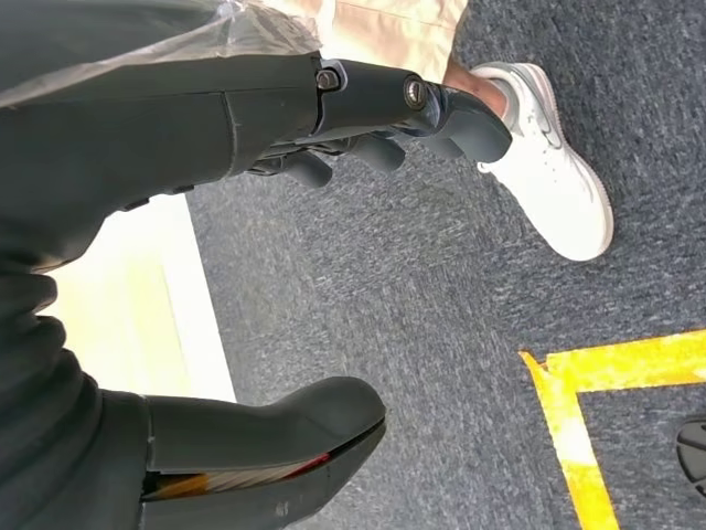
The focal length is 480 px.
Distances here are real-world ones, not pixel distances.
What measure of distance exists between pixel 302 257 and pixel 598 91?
0.682 m

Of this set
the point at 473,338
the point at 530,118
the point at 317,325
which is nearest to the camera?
the point at 530,118

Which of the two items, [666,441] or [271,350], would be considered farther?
[271,350]

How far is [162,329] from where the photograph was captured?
1402 millimetres

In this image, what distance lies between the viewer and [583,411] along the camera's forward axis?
63.9 centimetres

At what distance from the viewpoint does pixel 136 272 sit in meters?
1.399

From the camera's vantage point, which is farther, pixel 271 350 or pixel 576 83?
pixel 271 350

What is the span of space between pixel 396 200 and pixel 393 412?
413mm

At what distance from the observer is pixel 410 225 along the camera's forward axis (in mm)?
830

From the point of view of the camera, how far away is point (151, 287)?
141.7 centimetres

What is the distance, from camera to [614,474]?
616 millimetres

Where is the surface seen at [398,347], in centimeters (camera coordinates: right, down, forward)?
(8.7, 15.5, 89.8)

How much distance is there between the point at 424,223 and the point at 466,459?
415 millimetres

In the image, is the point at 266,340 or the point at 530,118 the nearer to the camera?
the point at 530,118

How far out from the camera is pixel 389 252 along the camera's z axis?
34.52 inches

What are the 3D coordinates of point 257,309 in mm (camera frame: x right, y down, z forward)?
(-244, 115, 1249)

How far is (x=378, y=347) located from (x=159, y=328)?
2.492 ft

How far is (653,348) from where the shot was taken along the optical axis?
0.558m

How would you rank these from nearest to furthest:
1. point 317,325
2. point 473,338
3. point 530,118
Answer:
point 530,118, point 473,338, point 317,325

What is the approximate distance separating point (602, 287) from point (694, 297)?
0.103 metres

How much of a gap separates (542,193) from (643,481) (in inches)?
15.40

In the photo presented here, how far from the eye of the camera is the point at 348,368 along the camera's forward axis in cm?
101.7

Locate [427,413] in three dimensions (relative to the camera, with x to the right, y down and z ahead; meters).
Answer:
(0.137, 0.272, 0.869)
